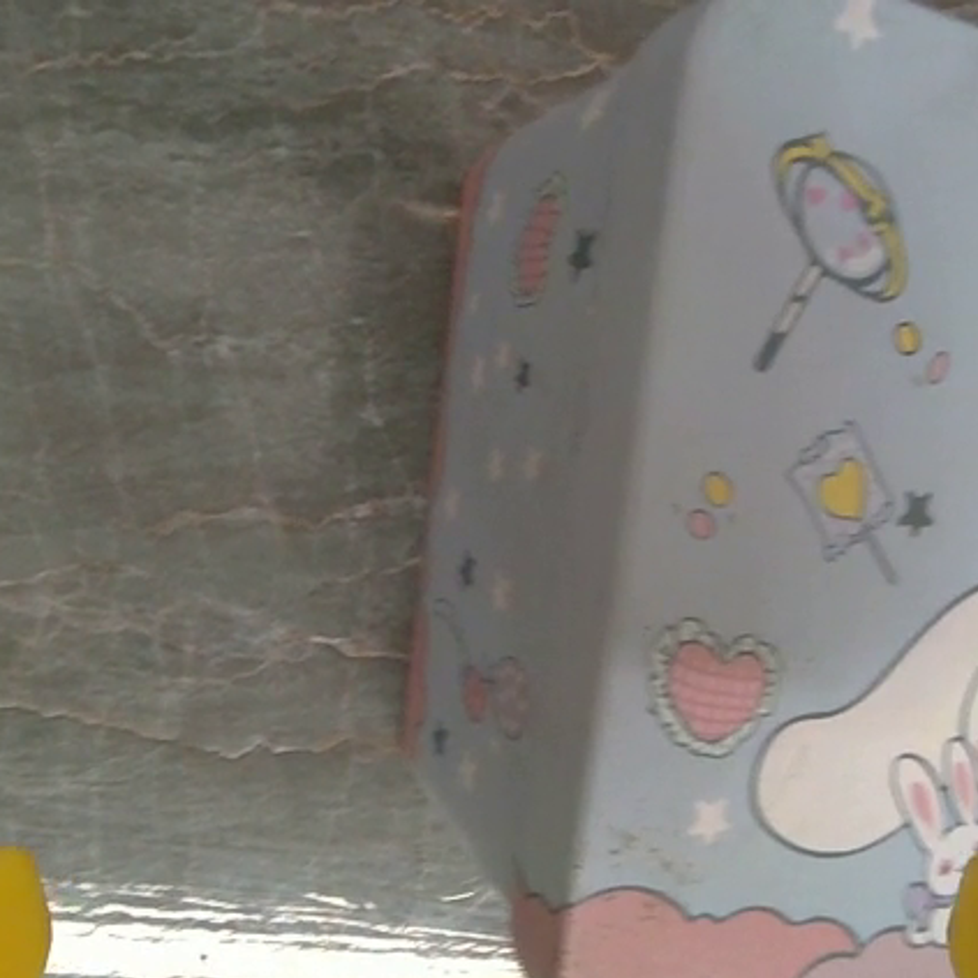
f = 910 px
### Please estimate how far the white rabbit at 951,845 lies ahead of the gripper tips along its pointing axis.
I'd say 0.030 m.

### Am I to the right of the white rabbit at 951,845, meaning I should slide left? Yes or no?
No.

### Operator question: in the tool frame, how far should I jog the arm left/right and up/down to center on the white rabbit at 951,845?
Move the gripper 0.065 m right and 0.021 m down.

